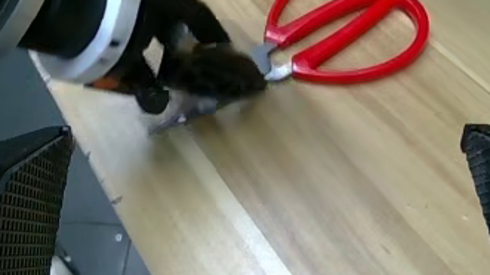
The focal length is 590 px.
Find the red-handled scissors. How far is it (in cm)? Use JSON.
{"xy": [375, 0], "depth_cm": 34.0}
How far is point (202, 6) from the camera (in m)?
0.279
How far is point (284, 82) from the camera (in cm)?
32.4
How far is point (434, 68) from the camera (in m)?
0.309
